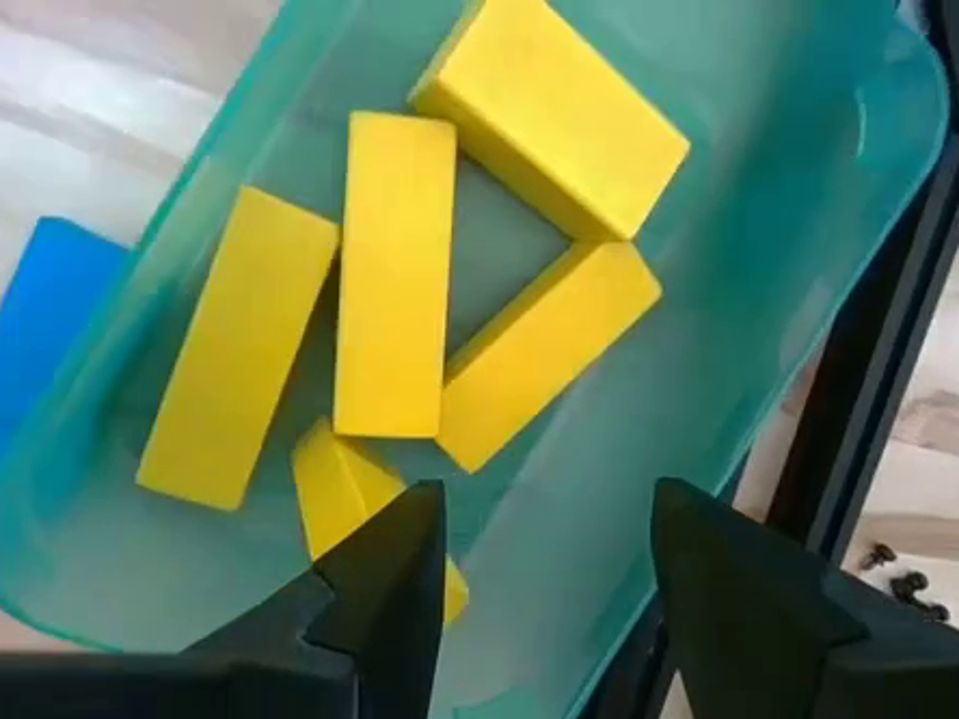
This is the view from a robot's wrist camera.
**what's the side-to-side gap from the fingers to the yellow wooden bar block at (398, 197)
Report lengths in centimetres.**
left: 2.9cm

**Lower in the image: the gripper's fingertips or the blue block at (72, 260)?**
the gripper's fingertips

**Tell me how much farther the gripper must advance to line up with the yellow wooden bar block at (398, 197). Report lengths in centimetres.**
roughly 6.8cm

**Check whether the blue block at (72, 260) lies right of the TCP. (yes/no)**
no

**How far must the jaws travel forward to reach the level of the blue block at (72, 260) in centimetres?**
roughly 5.5cm

